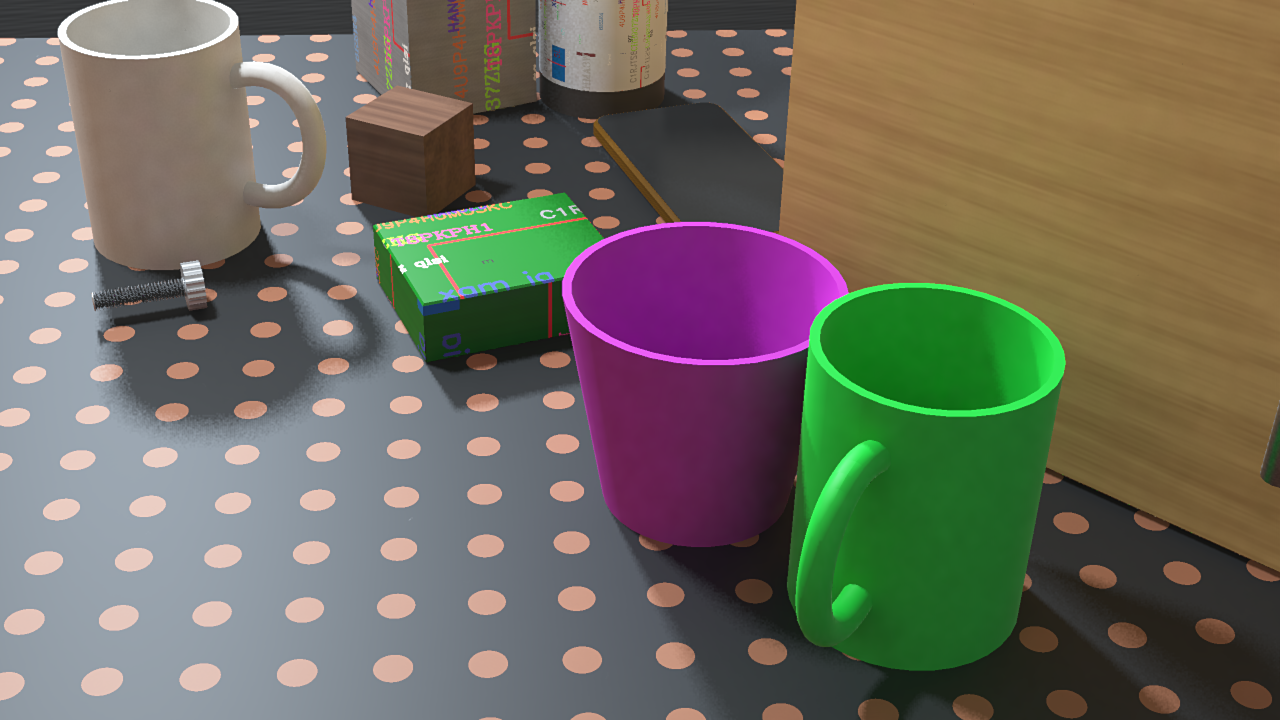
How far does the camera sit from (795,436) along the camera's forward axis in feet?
1.742

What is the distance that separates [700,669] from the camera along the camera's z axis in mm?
497

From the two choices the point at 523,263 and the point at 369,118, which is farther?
the point at 369,118

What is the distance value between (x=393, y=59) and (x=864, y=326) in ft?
1.274

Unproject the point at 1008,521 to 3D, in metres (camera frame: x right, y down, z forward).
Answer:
(0.106, 0.046, 0.477)

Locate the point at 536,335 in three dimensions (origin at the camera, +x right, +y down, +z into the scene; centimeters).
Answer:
(-4.0, -1.0, 65.0)

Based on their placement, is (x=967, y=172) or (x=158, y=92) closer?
(x=967, y=172)

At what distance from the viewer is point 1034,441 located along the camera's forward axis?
0.467m

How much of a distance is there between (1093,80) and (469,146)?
1.063 feet

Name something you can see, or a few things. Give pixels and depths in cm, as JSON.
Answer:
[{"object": "mug", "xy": [175, 131], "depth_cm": 66.3}]

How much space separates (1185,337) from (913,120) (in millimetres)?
115

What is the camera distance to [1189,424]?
538mm

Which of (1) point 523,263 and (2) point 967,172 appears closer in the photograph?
(2) point 967,172

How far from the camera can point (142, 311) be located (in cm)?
66.5

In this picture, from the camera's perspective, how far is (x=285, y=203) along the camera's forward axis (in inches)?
27.49

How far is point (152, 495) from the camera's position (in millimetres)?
563

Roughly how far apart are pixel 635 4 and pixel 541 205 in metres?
0.159

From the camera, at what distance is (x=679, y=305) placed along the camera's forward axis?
1.893 ft
